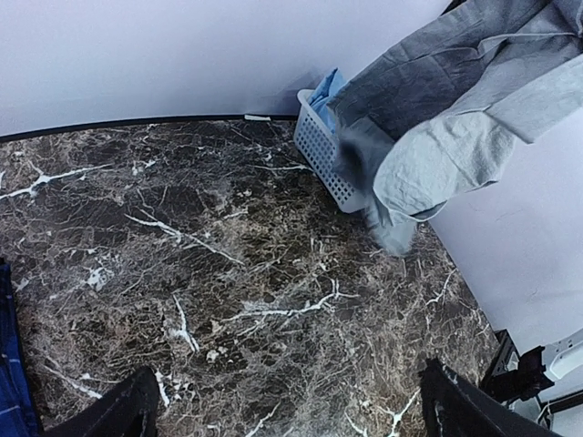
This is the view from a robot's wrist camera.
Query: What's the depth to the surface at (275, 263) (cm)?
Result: 43.9
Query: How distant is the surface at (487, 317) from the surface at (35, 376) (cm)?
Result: 94.3
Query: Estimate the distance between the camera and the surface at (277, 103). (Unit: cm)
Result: 65.4
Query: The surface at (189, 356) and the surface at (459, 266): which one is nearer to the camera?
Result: surface at (189, 356)
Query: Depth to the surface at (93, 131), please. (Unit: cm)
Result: 40.9
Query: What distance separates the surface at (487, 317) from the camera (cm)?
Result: 69.7
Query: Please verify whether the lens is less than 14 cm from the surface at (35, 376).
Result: no
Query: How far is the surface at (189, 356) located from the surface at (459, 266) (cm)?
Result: 71.9
